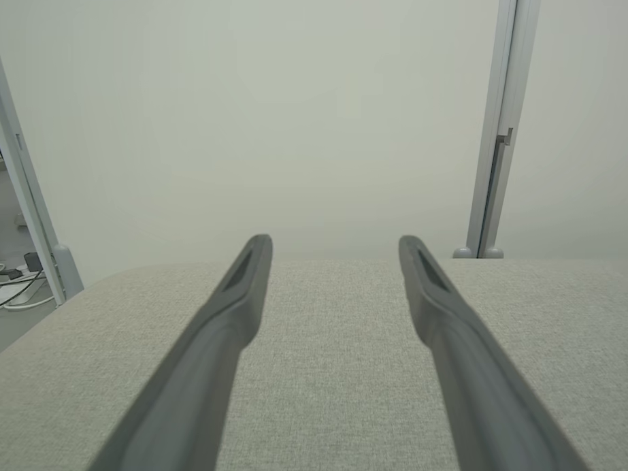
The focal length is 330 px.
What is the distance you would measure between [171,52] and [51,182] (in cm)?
43.2

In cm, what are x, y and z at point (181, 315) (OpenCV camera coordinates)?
(-14.0, 8.5, 36.8)

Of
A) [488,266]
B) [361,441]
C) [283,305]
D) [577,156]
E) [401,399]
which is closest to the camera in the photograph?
[361,441]

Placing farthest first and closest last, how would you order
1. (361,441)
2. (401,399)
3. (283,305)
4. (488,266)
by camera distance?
(488,266)
(283,305)
(401,399)
(361,441)

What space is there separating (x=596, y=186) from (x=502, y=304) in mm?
525

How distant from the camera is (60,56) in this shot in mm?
667

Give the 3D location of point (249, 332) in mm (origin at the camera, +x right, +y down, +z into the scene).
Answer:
(-15, 23, 83)

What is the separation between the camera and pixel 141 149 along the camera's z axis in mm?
731

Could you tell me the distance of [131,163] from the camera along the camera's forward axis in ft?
2.454

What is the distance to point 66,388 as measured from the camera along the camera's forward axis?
0.289 m

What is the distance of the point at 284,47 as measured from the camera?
605mm

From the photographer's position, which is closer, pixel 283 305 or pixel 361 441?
pixel 361 441

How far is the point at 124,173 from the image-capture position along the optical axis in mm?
760

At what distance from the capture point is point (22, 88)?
0.706 m

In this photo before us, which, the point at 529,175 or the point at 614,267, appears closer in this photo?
the point at 614,267

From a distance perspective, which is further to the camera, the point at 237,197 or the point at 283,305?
the point at 237,197

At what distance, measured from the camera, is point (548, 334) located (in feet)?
0.933

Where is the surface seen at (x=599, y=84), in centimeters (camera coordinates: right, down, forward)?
(53.4, -28.3, 55.2)

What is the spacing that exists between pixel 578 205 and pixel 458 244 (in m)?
0.263

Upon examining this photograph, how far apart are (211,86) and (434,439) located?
0.671m

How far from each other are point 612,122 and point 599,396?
2.016 ft

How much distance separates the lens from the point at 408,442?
0.215 meters

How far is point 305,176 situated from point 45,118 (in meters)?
0.567
